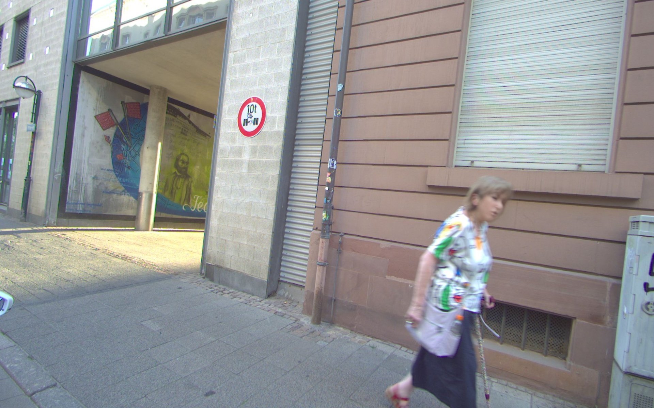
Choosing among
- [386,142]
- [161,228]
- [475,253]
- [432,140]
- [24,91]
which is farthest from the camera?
[161,228]

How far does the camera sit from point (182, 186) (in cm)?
1179

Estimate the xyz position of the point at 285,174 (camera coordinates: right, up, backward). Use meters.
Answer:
(-0.60, 0.52, -4.69)

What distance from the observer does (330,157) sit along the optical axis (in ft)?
13.6

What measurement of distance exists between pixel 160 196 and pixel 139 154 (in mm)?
1454

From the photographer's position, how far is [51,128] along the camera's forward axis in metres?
8.68

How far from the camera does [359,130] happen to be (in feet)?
13.0

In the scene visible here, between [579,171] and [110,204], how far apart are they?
11028mm

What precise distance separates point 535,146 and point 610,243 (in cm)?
103

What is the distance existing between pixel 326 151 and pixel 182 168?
30.0 feet

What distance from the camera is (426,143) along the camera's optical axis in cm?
354

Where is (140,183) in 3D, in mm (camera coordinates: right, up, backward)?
(-5618, 845, -10039)

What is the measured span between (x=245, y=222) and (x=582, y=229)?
12.9 feet

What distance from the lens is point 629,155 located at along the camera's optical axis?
2.69 metres

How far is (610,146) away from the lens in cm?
292

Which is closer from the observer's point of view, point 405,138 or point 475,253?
point 475,253

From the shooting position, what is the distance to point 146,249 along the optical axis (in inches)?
290

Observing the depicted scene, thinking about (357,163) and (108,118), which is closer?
(357,163)

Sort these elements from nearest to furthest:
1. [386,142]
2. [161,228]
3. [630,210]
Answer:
[630,210] → [386,142] → [161,228]

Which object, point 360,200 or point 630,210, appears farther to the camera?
point 360,200

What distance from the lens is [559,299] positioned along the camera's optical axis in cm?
283

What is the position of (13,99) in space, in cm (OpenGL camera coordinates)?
(-967, 337, -1033)

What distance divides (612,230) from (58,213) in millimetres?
11149
